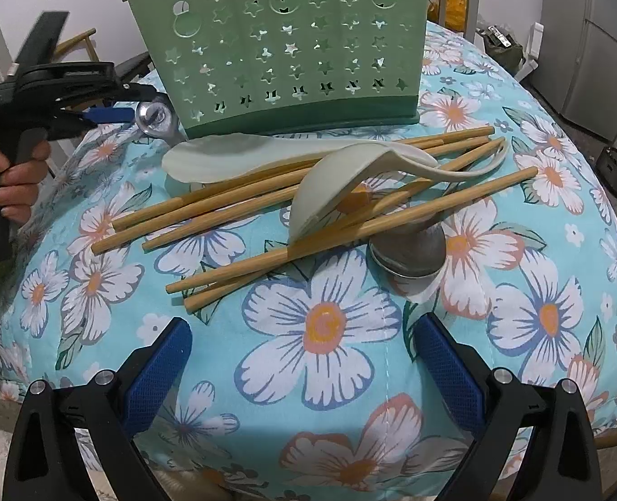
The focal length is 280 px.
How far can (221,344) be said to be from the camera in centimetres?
10.7

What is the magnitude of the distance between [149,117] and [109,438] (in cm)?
26.9

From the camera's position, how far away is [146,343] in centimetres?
10.7

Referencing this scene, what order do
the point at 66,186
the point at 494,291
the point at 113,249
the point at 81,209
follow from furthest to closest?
the point at 66,186
the point at 81,209
the point at 113,249
the point at 494,291

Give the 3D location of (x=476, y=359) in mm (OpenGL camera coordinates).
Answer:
(55, -36, -74)

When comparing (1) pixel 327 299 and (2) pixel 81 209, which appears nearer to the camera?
(1) pixel 327 299

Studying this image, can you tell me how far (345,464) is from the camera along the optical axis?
0.084m

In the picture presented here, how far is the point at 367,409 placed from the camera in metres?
0.091

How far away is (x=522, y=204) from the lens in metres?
0.129

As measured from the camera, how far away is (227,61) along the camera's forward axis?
0.140 m

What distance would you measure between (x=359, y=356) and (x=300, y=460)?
49 millimetres

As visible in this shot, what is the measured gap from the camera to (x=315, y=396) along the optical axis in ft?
0.311

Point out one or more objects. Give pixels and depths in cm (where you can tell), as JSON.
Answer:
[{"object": "grey cabinet", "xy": [602, 48]}, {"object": "bamboo chopsticks", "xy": [237, 211], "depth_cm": 14.1}, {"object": "cloth-covered table", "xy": [322, 328], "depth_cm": 10.8}, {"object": "upturned metal ladle bowl", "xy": [408, 251], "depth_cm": 12.2}, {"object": "utensil holder", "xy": [285, 48], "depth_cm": 13.8}]

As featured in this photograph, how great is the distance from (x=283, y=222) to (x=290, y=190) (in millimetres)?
18

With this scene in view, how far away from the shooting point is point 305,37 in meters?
0.132

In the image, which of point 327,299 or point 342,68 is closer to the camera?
point 327,299

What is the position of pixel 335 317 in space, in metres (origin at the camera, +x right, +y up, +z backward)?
(0.011, -0.027, -0.111)

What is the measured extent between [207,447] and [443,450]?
97mm
